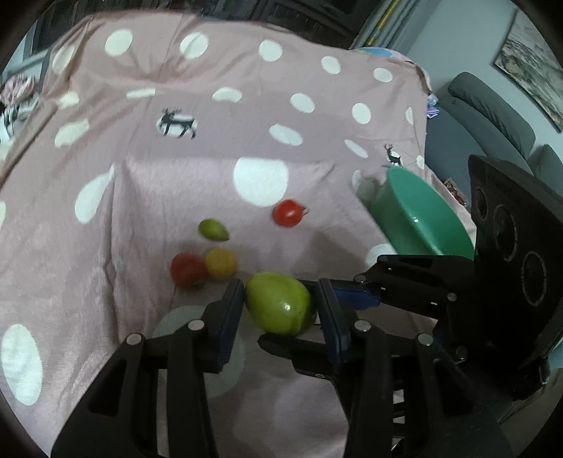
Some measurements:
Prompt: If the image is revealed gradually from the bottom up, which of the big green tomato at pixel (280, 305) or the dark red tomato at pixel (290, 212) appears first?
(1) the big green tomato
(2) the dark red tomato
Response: (1) the big green tomato

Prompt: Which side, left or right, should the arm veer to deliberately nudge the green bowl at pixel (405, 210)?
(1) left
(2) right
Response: (2) right

